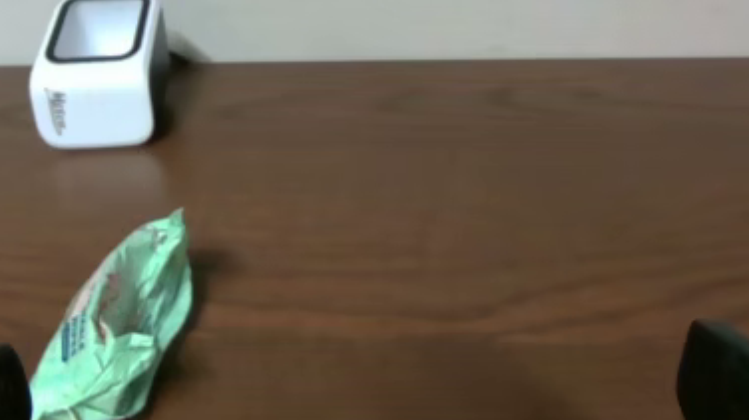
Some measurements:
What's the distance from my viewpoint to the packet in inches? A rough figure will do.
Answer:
I'd say 11 inches.
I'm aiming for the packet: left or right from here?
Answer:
From what I can see, left.
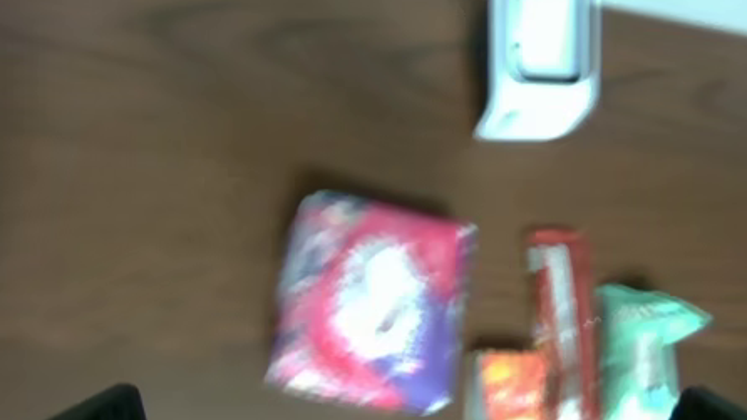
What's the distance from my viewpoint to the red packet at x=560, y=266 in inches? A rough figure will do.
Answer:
I'd say 18 inches.
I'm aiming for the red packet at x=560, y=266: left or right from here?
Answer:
From what I can see, right.
